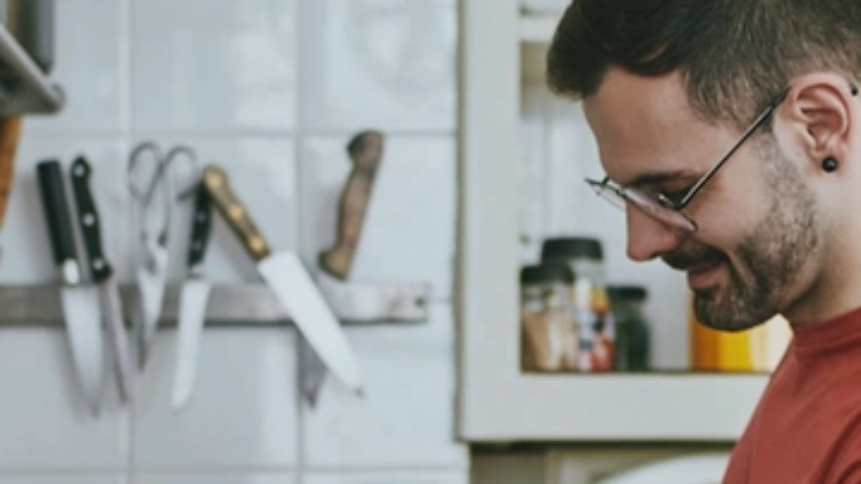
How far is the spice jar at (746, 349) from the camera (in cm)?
203.3
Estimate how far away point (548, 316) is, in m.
2.023
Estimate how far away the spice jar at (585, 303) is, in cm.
202.9
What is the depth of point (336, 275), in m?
2.037
